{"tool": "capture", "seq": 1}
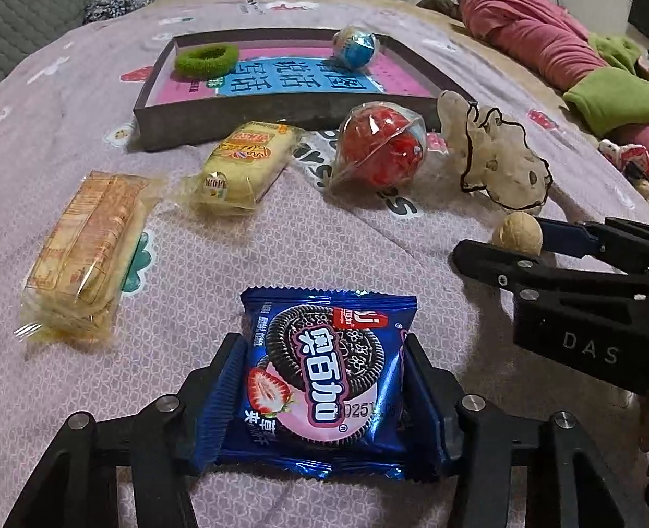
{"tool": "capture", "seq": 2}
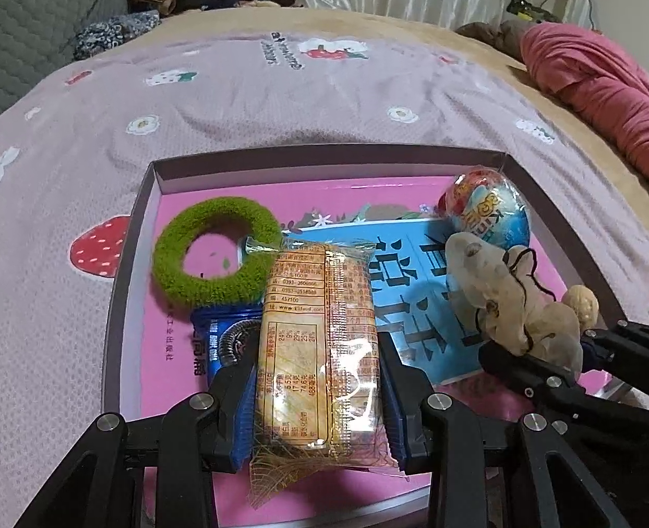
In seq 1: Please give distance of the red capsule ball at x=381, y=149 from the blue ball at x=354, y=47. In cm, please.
~23 centimeters
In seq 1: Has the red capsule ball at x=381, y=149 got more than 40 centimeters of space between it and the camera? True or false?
false
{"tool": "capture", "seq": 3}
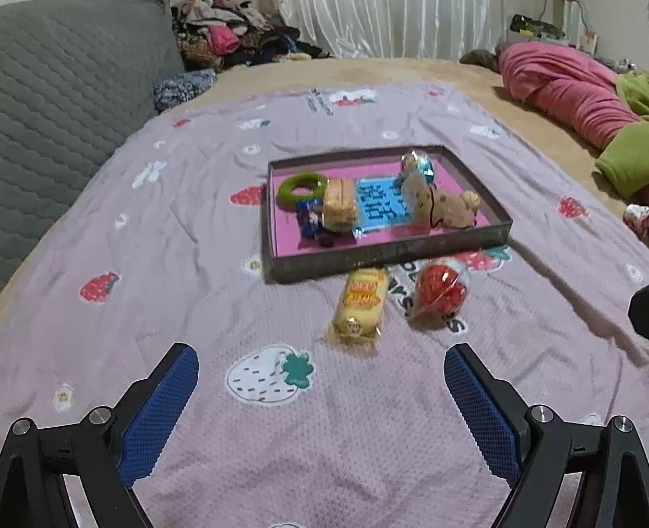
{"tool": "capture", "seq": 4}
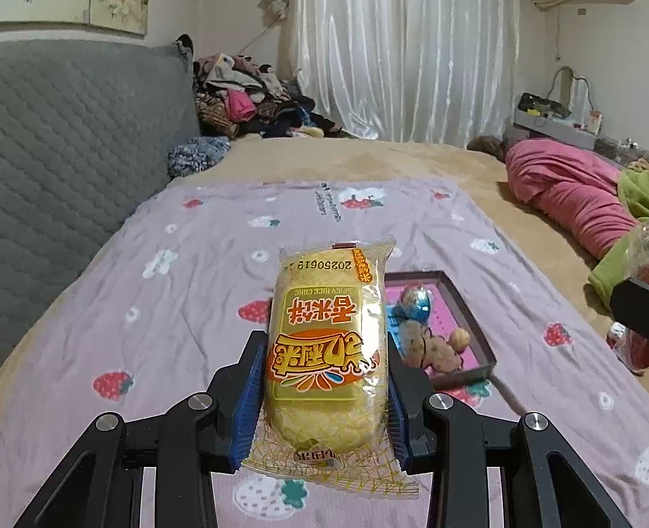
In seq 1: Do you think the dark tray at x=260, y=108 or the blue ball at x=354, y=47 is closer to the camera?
The closer one is the dark tray.
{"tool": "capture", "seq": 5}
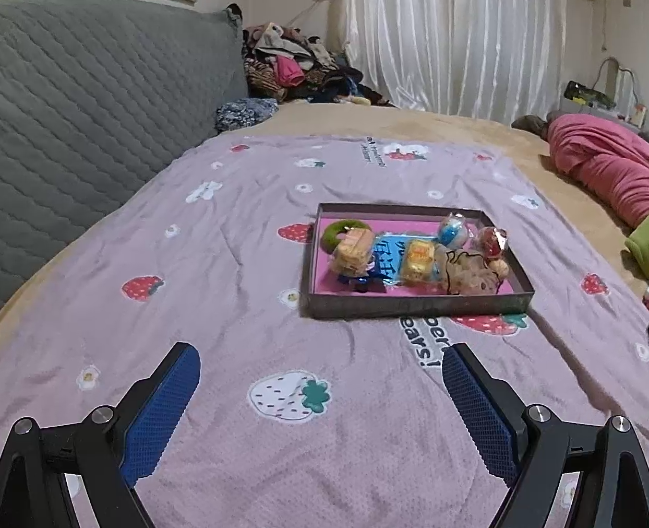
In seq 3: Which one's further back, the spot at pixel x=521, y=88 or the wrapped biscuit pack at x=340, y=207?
The more distant is the spot at pixel x=521, y=88.
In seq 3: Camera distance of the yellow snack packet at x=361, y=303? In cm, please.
Maybe 29 centimeters.
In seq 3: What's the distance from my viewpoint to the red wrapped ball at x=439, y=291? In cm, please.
About 27 centimeters.
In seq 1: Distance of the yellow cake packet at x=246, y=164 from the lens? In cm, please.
Close to 16 centimeters.
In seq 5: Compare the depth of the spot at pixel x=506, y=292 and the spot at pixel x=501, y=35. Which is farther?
I'd go with the spot at pixel x=501, y=35.
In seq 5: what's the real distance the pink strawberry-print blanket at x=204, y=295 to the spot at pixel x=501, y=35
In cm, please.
Around 308 centimeters, point to point.
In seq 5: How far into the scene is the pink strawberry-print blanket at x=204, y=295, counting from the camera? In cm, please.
It's 40 centimeters away.
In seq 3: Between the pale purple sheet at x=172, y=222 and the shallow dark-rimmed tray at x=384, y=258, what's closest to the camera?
The nearer one is the shallow dark-rimmed tray.
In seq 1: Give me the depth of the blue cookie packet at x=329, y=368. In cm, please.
Somewhere near 10 centimeters.
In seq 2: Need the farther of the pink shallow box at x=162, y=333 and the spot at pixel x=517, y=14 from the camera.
The spot at pixel x=517, y=14 lies farther out.
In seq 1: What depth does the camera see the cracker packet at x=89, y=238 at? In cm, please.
Roughly 11 centimeters.
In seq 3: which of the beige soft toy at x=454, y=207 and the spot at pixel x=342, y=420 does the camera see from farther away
I think the beige soft toy at x=454, y=207.
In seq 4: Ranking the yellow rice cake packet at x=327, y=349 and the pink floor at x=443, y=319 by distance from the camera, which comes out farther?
My answer is the pink floor.
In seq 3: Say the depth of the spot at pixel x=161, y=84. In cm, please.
Roughly 106 centimeters from the viewpoint.
